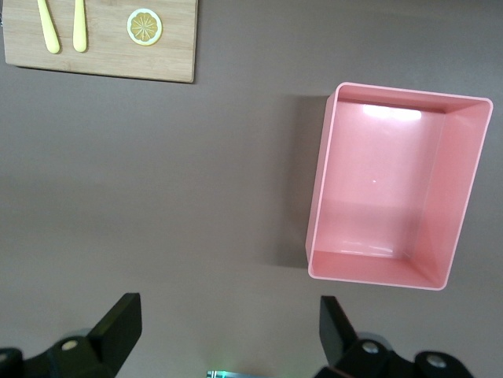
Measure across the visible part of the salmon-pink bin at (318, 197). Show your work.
Real size ~ 32.4 cm
Opposite edges: (382, 284), (411, 91)
Apparent size = sqrt((411 - 382)**2 + (284 - 91)**2) = 195 px
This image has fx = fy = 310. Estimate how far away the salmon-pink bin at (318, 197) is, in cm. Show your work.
Depth = focal length * real size / apparent size = 310 * 32.4 / 195 = 51.5 cm
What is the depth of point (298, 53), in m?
0.537
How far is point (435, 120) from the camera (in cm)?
55.8
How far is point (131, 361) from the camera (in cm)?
67.0
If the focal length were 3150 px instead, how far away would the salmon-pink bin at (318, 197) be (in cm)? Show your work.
Depth = focal length * real size / apparent size = 3150 * 32.4 / 195 = 523.4 cm
